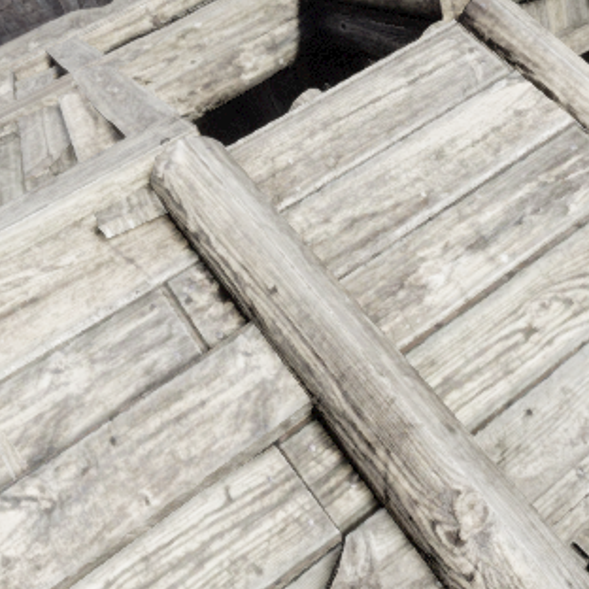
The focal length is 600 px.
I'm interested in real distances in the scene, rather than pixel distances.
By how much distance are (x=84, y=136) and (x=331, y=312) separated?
8.81 ft

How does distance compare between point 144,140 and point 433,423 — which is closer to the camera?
point 433,423

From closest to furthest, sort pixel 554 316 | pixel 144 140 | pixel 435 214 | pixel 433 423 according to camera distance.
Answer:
pixel 433 423, pixel 554 316, pixel 435 214, pixel 144 140

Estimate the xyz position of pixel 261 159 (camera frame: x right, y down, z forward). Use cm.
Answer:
(-20, -88, 391)

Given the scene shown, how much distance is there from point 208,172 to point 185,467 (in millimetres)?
1613

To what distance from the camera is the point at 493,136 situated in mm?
3806

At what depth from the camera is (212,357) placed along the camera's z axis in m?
3.29

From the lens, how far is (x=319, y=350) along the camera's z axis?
9.95 ft

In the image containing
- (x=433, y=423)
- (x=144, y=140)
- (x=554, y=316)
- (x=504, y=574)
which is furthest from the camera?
(x=144, y=140)

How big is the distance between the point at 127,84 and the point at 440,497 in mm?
4064

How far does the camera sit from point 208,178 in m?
3.51

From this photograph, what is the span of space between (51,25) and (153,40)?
14.3 ft

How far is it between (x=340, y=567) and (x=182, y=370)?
1260 millimetres

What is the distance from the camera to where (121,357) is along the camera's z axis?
347 centimetres

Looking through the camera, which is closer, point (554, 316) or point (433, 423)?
point (433, 423)

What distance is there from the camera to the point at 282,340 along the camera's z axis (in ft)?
10.4

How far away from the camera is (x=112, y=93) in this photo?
4986 mm

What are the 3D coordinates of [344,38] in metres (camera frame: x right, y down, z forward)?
(0.52, -2.55, 5.91)

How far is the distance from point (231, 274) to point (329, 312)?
63 centimetres

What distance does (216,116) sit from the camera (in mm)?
10906

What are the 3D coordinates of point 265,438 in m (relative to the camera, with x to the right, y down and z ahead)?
(-0.13, 0.73, 3.11)

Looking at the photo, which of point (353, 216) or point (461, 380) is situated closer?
point (461, 380)

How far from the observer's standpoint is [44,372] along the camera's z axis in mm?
3487
